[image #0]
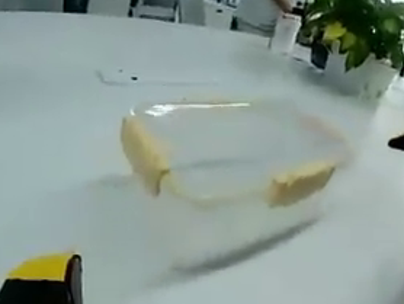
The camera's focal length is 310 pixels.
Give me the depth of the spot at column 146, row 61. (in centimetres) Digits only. 57.7
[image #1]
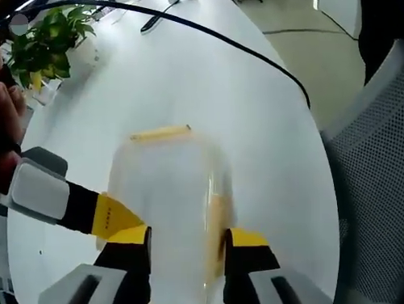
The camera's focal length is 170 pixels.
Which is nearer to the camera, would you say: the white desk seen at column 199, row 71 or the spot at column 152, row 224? spot at column 152, row 224
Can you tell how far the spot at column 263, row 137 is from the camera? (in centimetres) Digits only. 20.2
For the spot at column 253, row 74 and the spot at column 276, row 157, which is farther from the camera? spot at column 253, row 74
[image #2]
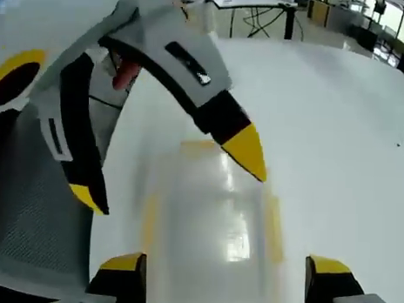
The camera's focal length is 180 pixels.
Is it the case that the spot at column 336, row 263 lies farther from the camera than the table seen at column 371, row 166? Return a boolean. False
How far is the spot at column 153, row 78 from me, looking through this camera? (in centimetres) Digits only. 43.6
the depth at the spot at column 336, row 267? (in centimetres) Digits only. 6.5
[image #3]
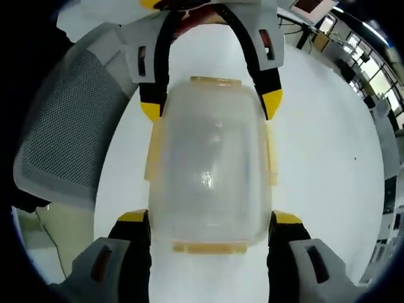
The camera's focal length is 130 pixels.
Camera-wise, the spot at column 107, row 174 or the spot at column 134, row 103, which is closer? spot at column 107, row 174
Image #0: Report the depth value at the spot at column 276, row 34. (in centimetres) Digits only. 97.8
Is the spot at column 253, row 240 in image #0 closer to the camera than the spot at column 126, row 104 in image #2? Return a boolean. True
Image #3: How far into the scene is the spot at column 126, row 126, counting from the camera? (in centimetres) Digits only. 19.9
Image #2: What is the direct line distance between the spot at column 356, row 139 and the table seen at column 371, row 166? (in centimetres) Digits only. 5.9
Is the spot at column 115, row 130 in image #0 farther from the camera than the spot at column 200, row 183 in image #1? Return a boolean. True
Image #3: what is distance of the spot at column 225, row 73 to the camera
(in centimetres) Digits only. 24.2
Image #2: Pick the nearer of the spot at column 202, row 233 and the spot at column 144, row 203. spot at column 202, row 233
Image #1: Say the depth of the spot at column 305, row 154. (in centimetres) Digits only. 17.8
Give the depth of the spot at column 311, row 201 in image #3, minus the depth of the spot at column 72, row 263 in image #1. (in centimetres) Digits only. -3.1
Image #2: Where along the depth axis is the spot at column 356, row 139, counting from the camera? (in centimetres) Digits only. 25.0
